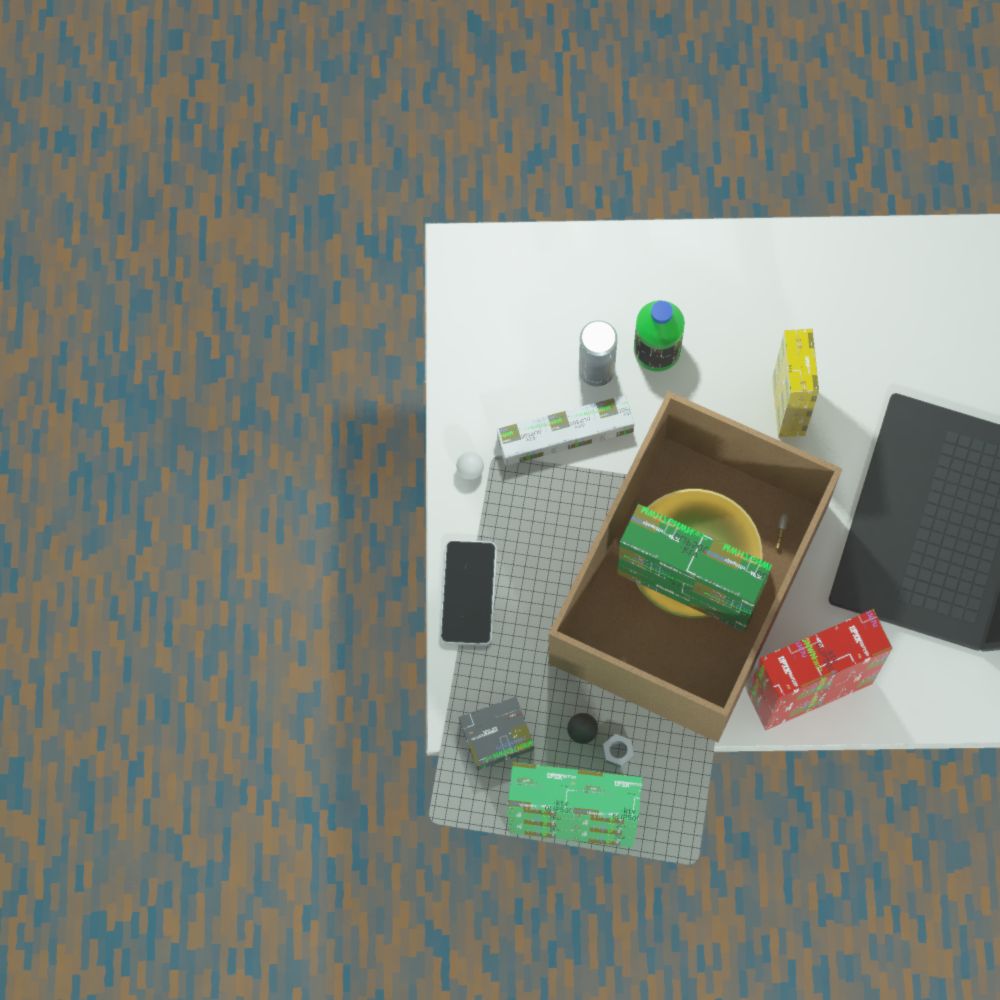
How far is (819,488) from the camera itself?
3415 mm

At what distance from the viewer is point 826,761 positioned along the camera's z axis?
13.409 ft

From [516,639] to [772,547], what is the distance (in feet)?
1.26

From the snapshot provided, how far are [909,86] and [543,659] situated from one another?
157.0 centimetres

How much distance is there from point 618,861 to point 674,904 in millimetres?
115

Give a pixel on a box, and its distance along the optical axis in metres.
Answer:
(573,804), 3.160 metres

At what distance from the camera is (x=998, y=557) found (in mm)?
3450

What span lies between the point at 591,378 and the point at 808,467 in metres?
0.35

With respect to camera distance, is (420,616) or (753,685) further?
(420,616)

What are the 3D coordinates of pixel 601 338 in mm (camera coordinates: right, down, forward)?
(142, -226, 3427)

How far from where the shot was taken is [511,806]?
316.1cm

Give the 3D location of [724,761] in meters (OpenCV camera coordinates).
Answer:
(0.374, 0.436, 4.090)

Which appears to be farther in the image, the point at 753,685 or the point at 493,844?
the point at 493,844

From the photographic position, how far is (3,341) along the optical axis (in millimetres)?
4336

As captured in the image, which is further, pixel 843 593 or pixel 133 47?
pixel 133 47

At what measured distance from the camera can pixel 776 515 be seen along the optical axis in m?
3.48

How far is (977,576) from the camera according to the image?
11.289ft

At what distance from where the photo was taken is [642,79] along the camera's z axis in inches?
175.88
